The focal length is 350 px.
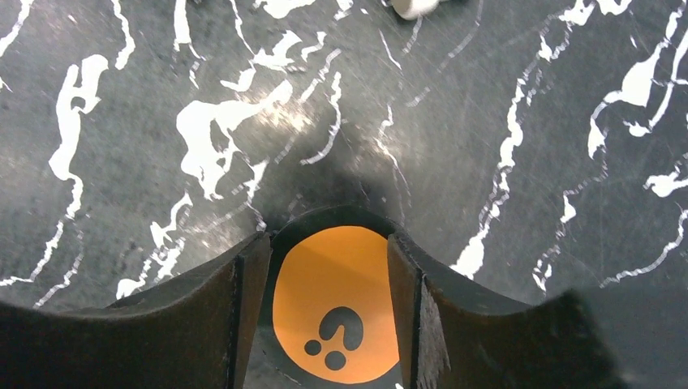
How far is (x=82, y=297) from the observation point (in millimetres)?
151

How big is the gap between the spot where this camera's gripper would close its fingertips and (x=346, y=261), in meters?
0.013

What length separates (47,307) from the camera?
0.151 m

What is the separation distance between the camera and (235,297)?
0.104 meters

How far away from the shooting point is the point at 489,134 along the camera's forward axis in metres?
0.153

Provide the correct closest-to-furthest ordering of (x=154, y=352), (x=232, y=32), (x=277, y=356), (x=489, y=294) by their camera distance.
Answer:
(x=154, y=352) → (x=489, y=294) → (x=232, y=32) → (x=277, y=356)

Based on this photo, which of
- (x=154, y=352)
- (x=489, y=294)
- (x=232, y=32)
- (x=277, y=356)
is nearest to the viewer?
(x=154, y=352)

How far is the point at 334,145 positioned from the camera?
0.149 metres

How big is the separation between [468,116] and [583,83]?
5.4 cm

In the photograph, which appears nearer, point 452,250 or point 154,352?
point 154,352

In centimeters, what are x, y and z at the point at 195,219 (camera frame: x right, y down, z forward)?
(-6.4, 0.9, 15.0)

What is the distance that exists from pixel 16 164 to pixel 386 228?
0.154m

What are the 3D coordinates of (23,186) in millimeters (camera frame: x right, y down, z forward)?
(-132, -5, 143)

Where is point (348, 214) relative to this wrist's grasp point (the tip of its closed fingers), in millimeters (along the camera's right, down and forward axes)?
(9, -11, 3)

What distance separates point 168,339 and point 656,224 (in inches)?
8.14

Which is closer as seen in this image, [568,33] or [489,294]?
[489,294]

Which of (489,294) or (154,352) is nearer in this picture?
(154,352)

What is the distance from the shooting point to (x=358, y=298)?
14.9cm

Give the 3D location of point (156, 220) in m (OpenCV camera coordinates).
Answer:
(-0.080, 0.010, 0.149)

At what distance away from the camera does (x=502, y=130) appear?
0.503 feet

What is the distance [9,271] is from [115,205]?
0.053 m

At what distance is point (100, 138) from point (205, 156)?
0.043 meters

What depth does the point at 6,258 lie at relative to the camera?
0.146m

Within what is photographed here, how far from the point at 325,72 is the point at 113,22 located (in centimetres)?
8.5

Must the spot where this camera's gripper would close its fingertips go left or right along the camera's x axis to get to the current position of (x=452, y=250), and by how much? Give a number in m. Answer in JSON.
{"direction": "right", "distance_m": 0.057}

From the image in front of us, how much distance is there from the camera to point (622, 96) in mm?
155

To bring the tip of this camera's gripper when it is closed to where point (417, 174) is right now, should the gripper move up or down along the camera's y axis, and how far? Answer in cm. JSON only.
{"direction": "up", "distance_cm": 2.8}
